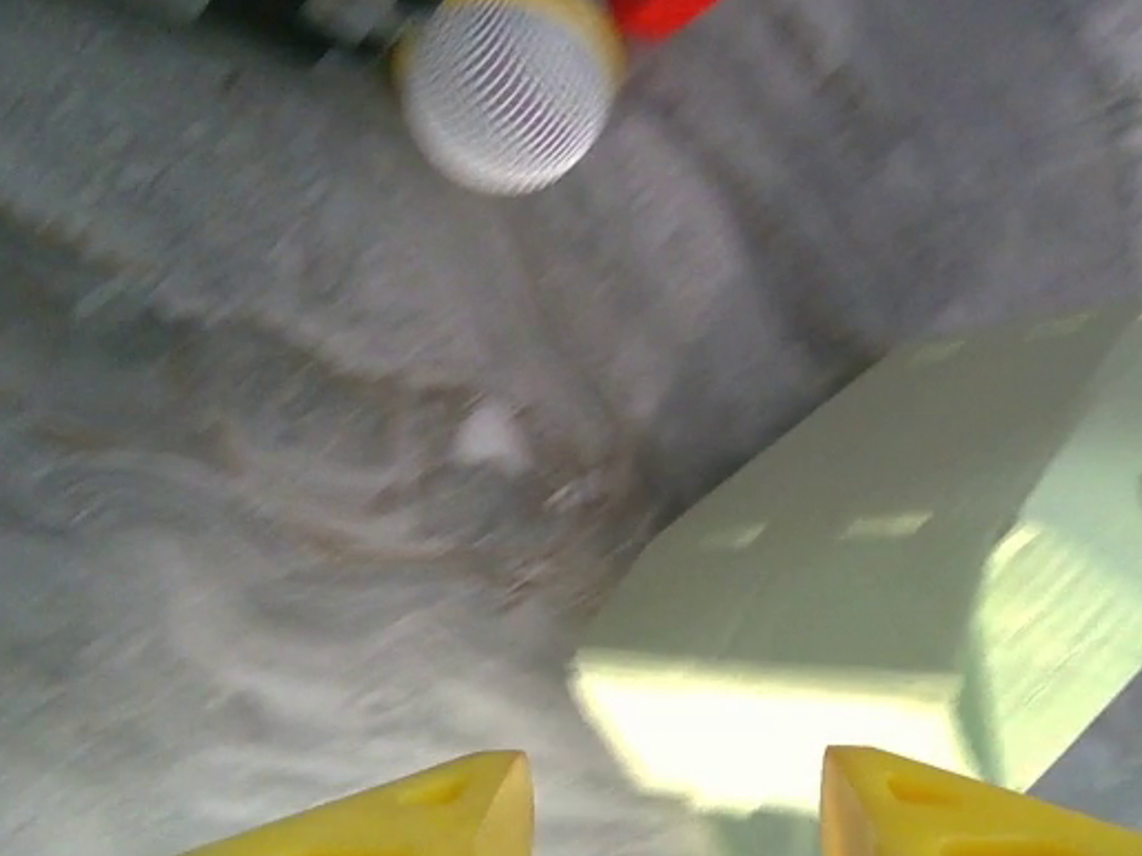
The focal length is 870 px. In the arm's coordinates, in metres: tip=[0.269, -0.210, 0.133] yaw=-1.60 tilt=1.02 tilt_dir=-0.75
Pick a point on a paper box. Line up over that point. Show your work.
Paper box: pixel (872, 579)
Spot straight below the gripper: (240, 746)
Error right in the image ≈ 0.092 m
Error up in the image ≈ 0.035 m
Image right, in the arm's axes = (cos(yaw), sin(yaw)) = (cos(-1.60), sin(-1.60)) = (-0.029, -1.000)
Image up, in the arm's axes = (-sin(yaw), cos(yaw)) = (1.000, -0.029)
Move = error right × image right + error up × image up = 0.092 × (-0.029, -1.000) + 0.035 × (1.000, -0.029) = (0.032, -0.093) m
Target = tip + move = (0.269, -0.210) + (0.032, -0.093) = (0.301, -0.303) m
Distance to move = √(0.032² + (-0.093)²) = 0.098 m
Lined up already (within 0.02 m)? 0.098 ≥ 0.02, so no
